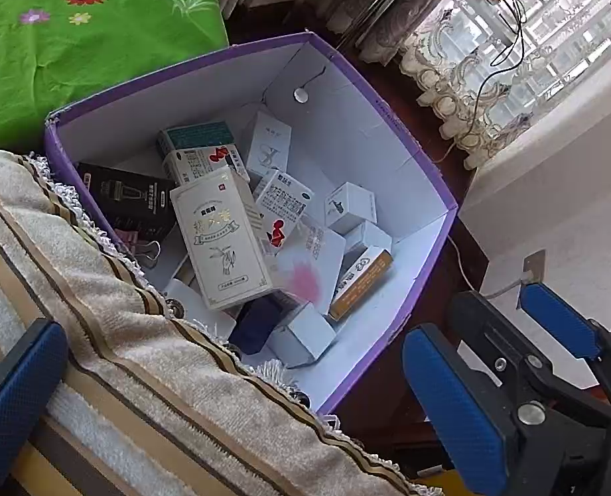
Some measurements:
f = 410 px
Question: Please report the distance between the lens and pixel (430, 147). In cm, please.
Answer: Around 164.4 centimetres.

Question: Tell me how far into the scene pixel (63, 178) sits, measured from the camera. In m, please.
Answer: Around 0.195 metres.

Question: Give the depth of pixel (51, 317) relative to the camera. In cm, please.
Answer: Around 10.0 centimetres.

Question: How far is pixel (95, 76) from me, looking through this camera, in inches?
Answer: Around 9.0 inches.

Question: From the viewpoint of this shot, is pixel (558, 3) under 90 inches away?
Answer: Yes.

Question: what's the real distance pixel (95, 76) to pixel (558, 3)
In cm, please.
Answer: Around 166.1 centimetres.

